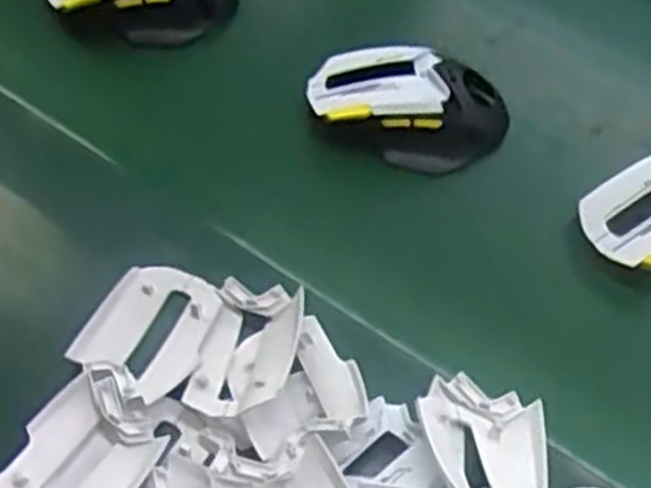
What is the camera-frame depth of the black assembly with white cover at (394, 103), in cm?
54.2
